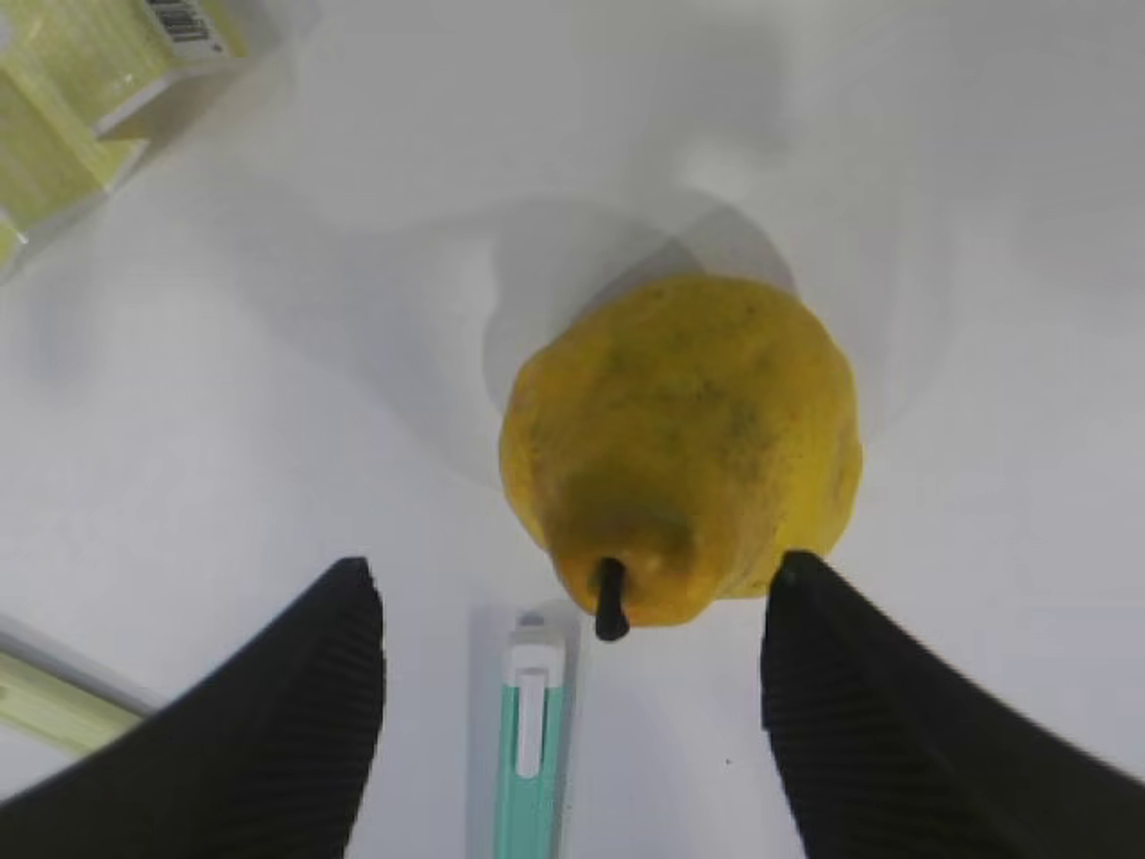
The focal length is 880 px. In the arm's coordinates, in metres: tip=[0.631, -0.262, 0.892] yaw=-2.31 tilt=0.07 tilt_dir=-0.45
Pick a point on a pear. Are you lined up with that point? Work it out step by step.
Pear: at (684, 453)
Where the gripper would land: (567, 513)
Offset right in the picture ≈ 0.019 m
Offset up in the picture ≈ 0.005 m
Picture right, in the arm's axes = (cos(yaw), sin(yaw)) = (cos(-2.31), sin(-2.31)) = (-0.674, -0.739)
Picture up, in the arm's axes = (-sin(yaw), cos(yaw)) = (0.739, -0.674)
Move = offset right * picture right + offset up * picture up = 0.019 * (-0.674, -0.739) + 0.005 * (0.739, -0.674) = (-0.009, -0.017) m
New position = tip + move = (0.631, -0.262) + (-0.009, -0.017) = (0.622, -0.279) m
Distance to move = sqrt((-0.009)^2 + (-0.017)^2) = 0.019 m
Lined up (within 0.02 m)? 0.019 < 0.02, so yes
